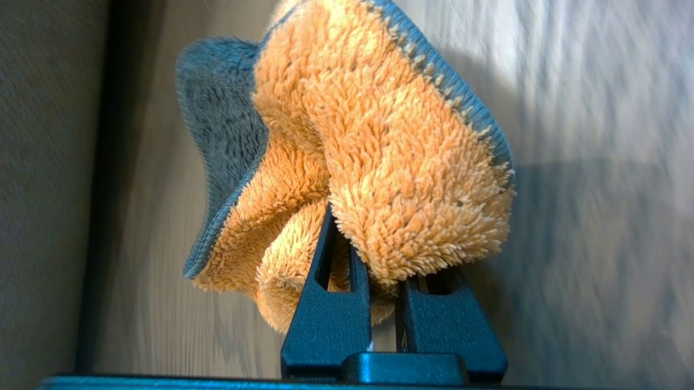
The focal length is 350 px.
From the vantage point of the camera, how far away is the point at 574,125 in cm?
10.5

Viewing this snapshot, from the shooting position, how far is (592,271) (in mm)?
101

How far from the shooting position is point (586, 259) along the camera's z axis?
4.02 inches

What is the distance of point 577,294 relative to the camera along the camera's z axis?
103 millimetres

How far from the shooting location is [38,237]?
0.253m

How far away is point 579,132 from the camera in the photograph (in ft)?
0.341

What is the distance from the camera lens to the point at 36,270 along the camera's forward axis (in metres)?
0.260

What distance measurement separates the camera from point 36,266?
0.850 feet

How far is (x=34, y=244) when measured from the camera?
252 mm
